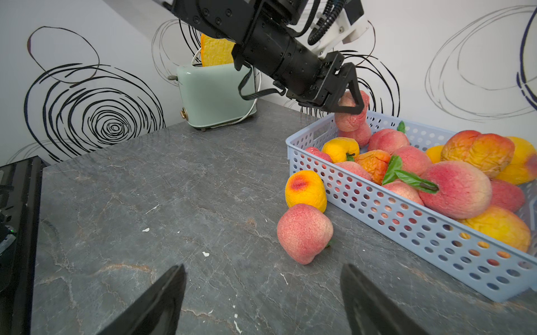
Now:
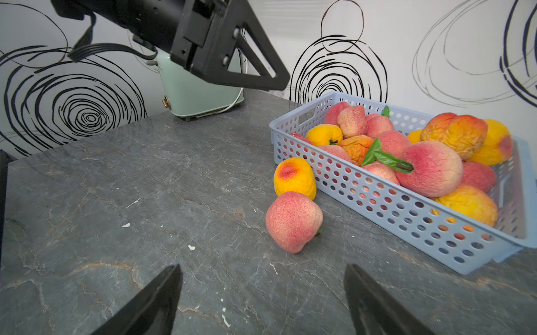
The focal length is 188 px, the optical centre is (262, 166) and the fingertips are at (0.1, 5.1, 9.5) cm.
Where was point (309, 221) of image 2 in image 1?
[320, 234]
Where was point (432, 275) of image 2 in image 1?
[446, 294]
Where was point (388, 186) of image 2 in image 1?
[412, 206]
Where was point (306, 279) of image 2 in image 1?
[316, 291]
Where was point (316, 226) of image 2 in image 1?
[327, 239]
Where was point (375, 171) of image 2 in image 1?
[397, 191]
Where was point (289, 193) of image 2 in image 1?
[300, 206]
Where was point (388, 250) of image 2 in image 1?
[399, 266]
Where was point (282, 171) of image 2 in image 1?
[293, 183]
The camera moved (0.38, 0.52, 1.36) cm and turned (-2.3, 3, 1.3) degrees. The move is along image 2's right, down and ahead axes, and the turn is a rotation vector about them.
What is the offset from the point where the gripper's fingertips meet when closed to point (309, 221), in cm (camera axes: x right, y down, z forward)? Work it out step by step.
In image 1: (320, 234)
Lens distortion: small
Without the rotation = (320, 234) rotated by (2.3, -3, -1.3) degrees = (310, 223)
Disparity in y = 223 - 221 = 2 px, too small to triangulate
Depth by eye ~ 21.5 cm
Right of the camera ~ 5.4 cm
Down from the camera ~ 5.9 cm
Offset = (right, down, depth) - fingertips = (5.4, 5.9, 21.5) - (0.1, 5.1, 9.5) = (5.3, 0.8, 12.0) cm
Between the fingers? no
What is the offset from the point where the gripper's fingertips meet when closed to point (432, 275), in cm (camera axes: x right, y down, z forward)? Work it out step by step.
In image 1: (446, 294)
Lens distortion: small
Without the rotation = (446, 294) rotated by (2.3, -3, -1.3) degrees = (426, 274)
Disparity in x = 426 - 432 = -6 px, too small to triangulate
Depth by eye ~ 23.1 cm
Right of the camera ~ 21.0 cm
Down from the camera ~ 12.5 cm
Offset = (right, down, depth) - fingertips = (21.0, 12.5, 23.1) - (0.1, 5.1, 9.5) = (20.9, 7.4, 13.6) cm
Between the fingers? no
